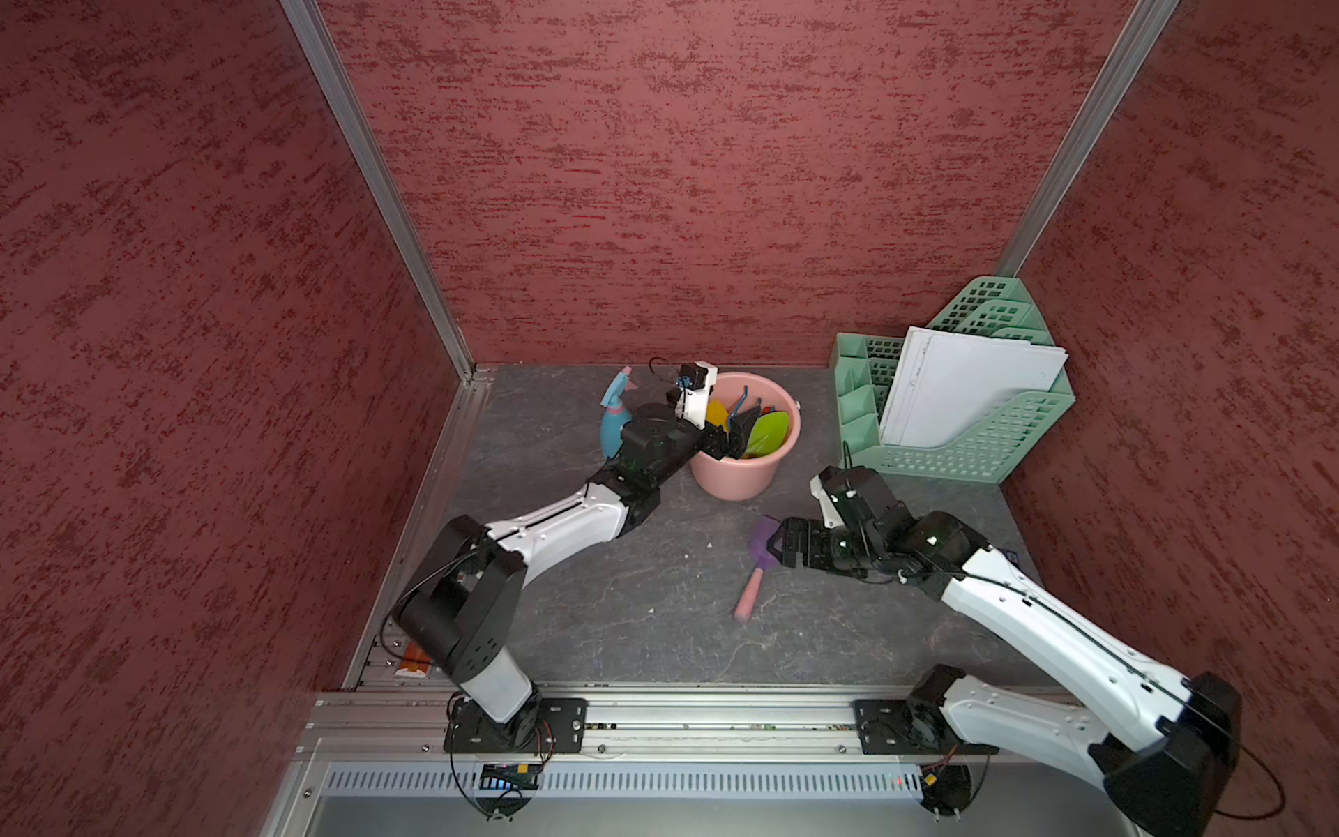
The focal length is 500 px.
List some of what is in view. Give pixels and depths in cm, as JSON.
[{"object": "white paper stack", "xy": [938, 377], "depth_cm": 92.8}, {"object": "green plastic file organizer", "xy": [994, 434], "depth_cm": 92.8}]
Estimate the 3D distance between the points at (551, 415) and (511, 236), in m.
0.385
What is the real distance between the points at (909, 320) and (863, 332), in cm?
10.2
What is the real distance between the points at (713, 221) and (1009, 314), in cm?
61.1
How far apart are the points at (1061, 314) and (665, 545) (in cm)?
83.2
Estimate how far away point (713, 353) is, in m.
1.237
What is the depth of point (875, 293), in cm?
110.2
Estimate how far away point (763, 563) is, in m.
0.912
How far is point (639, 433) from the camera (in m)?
0.632
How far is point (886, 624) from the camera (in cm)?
86.1
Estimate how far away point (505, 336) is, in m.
1.201
